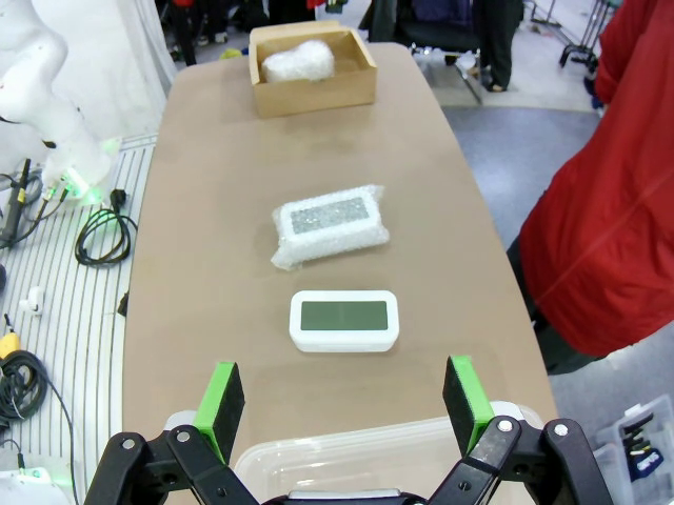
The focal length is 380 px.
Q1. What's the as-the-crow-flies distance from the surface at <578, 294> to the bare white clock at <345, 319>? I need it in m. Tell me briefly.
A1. Roughly 0.407 m in a straight line.

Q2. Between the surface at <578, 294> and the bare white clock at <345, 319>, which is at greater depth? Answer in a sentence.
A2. The surface at <578, 294>, it's more distant.

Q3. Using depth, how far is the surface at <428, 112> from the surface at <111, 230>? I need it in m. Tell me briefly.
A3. Roughly 0.740 m.

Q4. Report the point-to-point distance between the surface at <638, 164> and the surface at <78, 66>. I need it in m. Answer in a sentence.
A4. I get 2.125 m.

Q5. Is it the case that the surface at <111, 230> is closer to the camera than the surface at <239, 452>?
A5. no

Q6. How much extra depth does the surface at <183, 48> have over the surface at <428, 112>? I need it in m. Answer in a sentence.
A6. It's 1.139 m deeper.

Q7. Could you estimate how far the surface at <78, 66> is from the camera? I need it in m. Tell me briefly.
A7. Roughly 1.401 m from the viewpoint.

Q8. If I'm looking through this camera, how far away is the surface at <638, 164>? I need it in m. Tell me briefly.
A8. Somewhere near 0.384 m.

